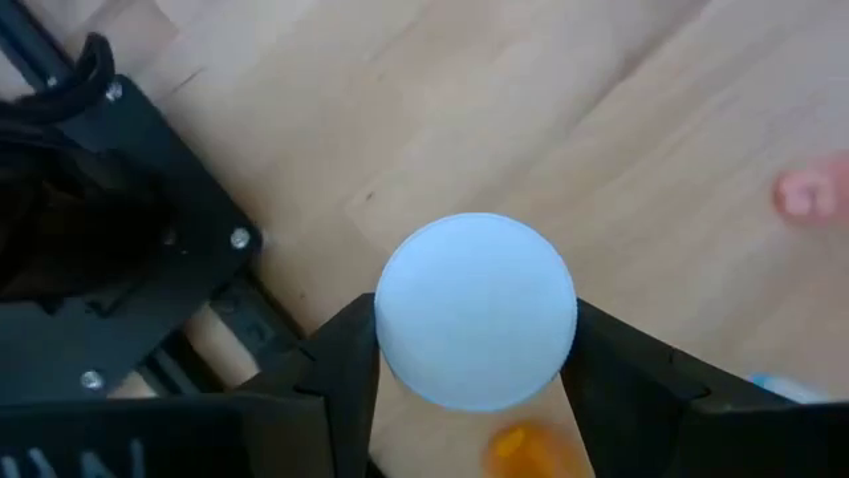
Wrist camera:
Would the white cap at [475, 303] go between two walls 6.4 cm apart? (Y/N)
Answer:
Y
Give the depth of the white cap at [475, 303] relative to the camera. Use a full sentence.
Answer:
In camera coordinates, the white cap at [475, 303] has a depth of 9.4 cm.
